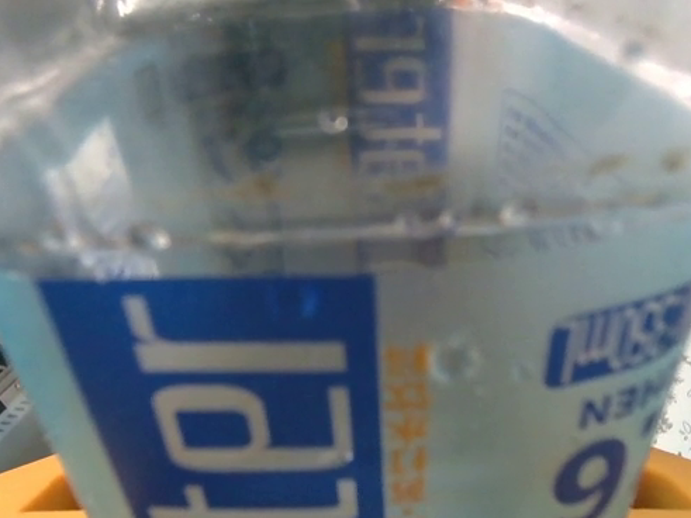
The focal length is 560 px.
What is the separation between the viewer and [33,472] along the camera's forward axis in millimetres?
72

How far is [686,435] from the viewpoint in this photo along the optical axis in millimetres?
418

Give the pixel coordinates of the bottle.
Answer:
(358, 362)

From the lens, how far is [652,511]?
2.38 inches

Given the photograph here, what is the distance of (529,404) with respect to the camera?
0.147 ft
